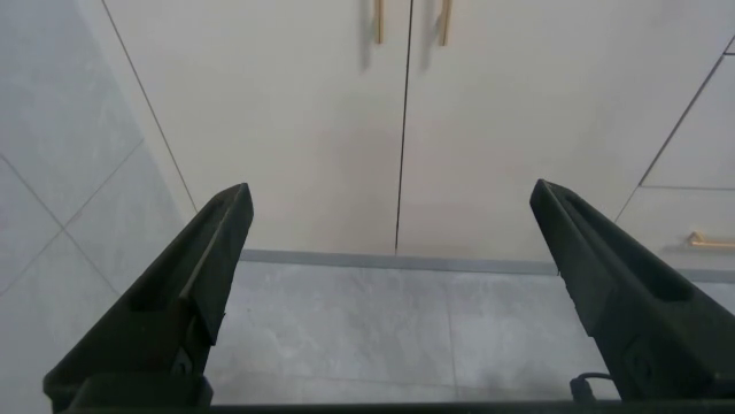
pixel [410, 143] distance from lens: 0.600 m
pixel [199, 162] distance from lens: 0.650 m
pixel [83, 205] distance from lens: 0.511 m
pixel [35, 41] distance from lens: 0.433 m
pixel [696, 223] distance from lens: 0.693 m
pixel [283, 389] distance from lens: 0.704 m
